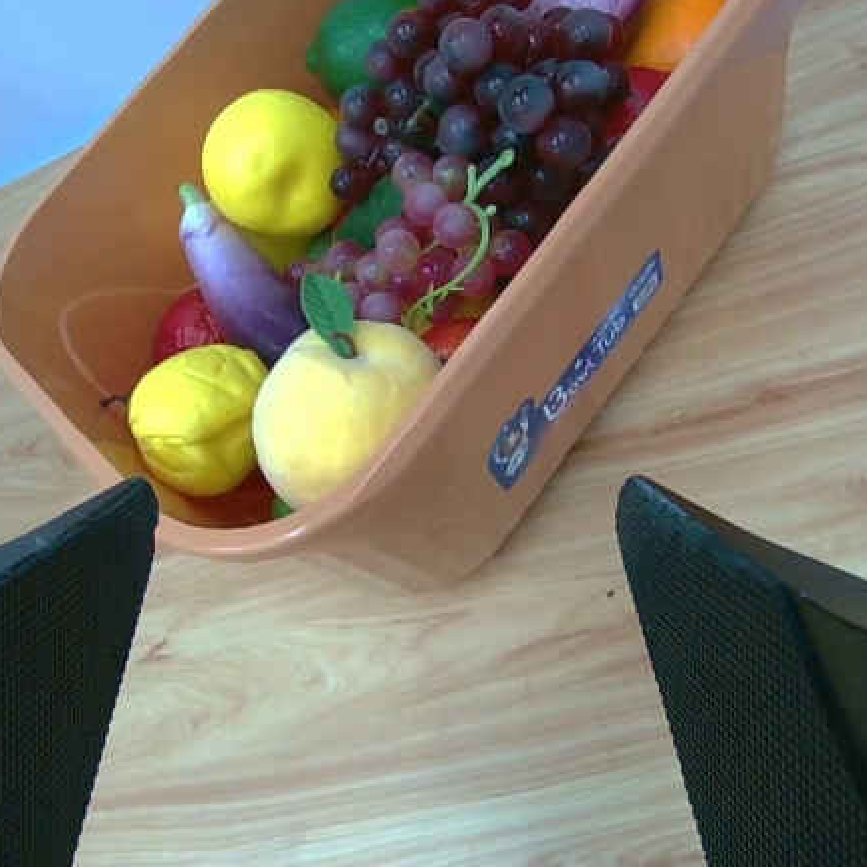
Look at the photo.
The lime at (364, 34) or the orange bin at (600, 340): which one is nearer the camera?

The orange bin

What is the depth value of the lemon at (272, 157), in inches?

Around 14.5 inches

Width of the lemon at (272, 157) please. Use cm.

Around 6.7 centimetres

